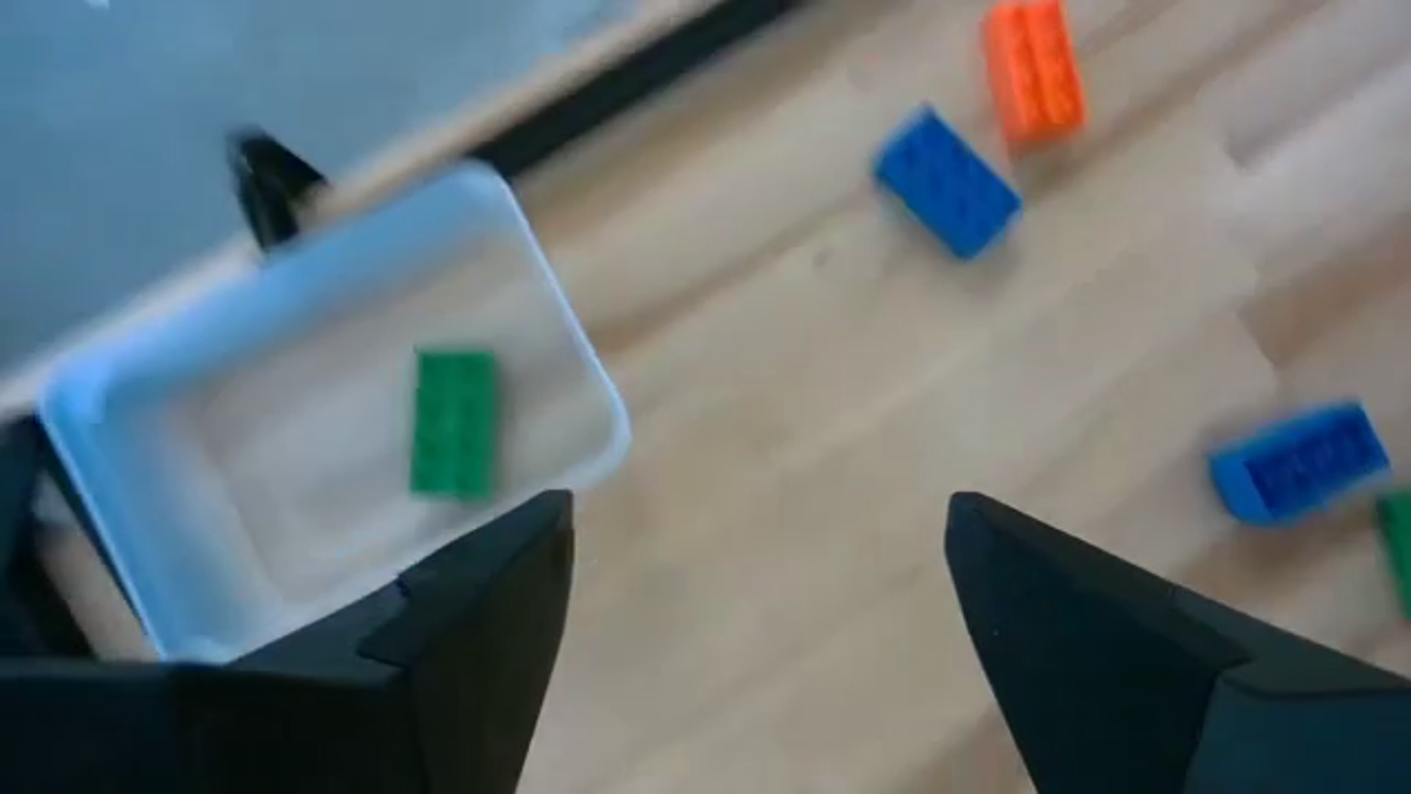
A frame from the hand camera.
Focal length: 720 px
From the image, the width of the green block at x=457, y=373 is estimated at 0.03 m.
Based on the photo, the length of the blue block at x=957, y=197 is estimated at 0.06 m.
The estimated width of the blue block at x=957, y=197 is 0.04 m.
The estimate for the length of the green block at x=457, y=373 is 0.06 m.
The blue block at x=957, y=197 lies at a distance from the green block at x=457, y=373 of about 0.24 m.
